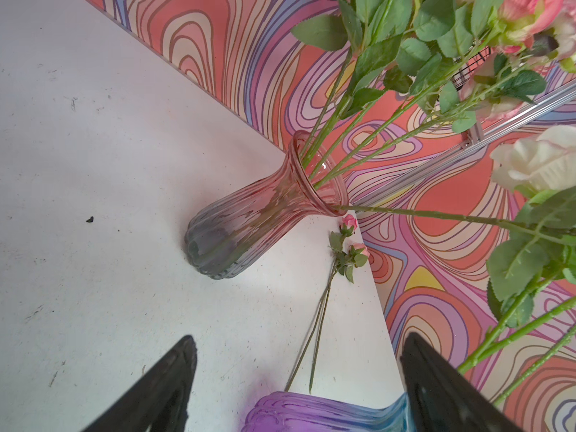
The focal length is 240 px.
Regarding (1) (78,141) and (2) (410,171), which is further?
(2) (410,171)

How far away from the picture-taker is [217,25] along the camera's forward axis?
1.556 ft

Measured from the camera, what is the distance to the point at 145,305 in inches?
11.12

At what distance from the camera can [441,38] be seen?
23.1 centimetres

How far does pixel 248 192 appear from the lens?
291 millimetres

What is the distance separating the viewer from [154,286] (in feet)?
0.97

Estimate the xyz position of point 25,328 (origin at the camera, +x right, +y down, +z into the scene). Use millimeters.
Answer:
(-219, 87, 212)

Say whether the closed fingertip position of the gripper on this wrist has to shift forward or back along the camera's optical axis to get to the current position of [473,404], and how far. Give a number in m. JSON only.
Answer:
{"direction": "back", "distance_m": 0.034}

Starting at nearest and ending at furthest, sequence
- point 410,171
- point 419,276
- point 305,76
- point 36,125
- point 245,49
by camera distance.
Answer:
1. point 36,125
2. point 245,49
3. point 305,76
4. point 419,276
5. point 410,171

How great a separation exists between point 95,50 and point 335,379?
2.143 ft

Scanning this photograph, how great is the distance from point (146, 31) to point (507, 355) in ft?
3.36

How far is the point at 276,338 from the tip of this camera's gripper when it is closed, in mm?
335

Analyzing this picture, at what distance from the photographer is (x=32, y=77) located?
29.5 cm

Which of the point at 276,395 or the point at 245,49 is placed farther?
the point at 245,49

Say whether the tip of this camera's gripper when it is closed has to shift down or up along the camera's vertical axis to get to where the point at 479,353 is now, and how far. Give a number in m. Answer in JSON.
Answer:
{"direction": "down", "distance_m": 0.062}

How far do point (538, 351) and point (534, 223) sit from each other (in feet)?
2.02

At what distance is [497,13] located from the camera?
228 millimetres

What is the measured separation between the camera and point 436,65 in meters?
0.24

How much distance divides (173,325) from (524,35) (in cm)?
49.5

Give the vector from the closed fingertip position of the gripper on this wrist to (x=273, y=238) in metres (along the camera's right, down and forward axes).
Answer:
(-0.021, -0.023, 0.209)

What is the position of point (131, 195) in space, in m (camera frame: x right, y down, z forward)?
(-0.203, -0.025, 0.321)

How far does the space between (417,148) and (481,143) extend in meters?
0.19

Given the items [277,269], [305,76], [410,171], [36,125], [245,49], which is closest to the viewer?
[36,125]

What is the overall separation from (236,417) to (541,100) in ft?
3.36

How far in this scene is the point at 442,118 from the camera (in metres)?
0.28

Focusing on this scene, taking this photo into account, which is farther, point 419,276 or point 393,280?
point 393,280

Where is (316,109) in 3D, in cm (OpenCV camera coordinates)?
(7.7, -26.7, 64.3)
